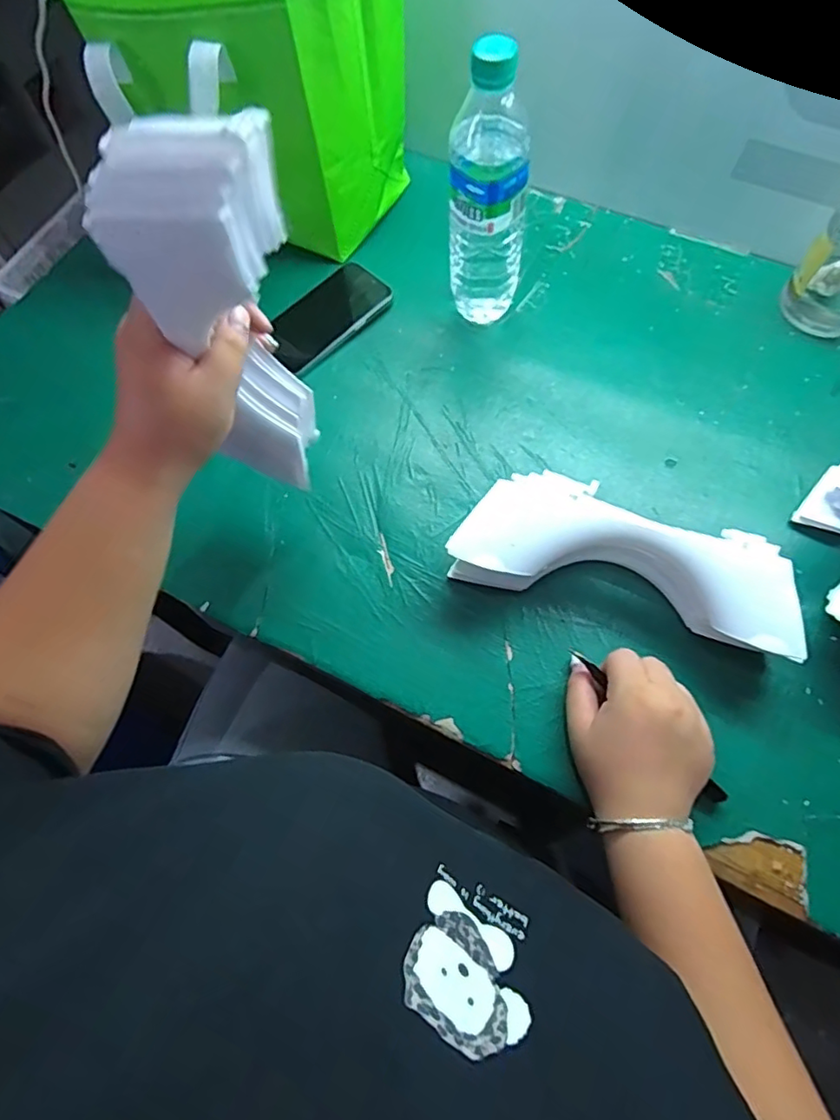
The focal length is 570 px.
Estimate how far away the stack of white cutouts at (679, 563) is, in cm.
45.4
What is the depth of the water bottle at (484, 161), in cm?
49.8
